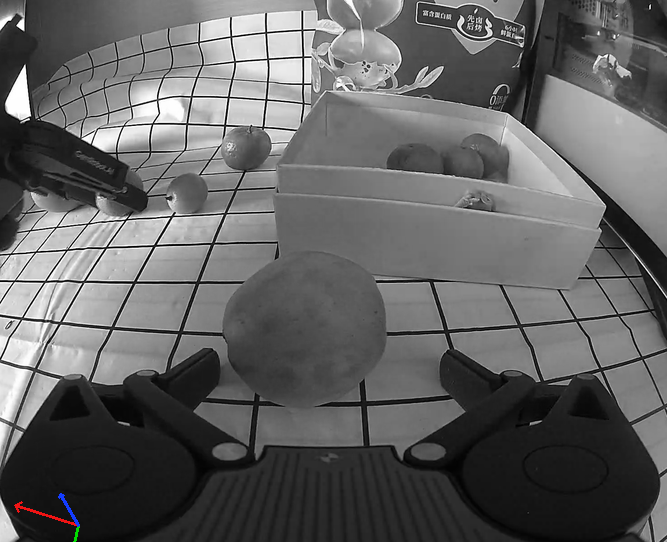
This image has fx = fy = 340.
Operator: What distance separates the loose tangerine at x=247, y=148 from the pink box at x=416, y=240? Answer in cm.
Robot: 19.3 cm
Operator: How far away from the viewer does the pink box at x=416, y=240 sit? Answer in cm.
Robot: 18.3 cm
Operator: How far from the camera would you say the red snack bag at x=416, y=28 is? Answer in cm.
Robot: 26.3 cm
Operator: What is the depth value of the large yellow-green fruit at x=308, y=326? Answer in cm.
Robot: 10.2 cm
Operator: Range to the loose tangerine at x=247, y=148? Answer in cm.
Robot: 29.2 cm
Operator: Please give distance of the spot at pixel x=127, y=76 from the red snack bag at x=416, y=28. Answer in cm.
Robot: 37.6 cm
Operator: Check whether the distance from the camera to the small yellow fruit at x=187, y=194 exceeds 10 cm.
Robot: yes
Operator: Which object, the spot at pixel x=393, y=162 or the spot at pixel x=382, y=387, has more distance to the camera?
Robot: the spot at pixel x=393, y=162
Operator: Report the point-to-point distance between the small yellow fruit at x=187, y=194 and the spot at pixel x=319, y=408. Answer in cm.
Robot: 18.8 cm
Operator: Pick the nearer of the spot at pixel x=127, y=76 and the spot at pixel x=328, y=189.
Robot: the spot at pixel x=328, y=189
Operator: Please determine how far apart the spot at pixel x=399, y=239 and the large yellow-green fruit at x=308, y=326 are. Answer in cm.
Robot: 10.0 cm
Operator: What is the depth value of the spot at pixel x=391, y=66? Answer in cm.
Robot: 29.3 cm
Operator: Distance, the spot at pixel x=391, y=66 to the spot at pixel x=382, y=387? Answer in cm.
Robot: 30.2 cm
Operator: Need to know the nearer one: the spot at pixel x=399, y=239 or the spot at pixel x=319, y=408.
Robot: the spot at pixel x=319, y=408
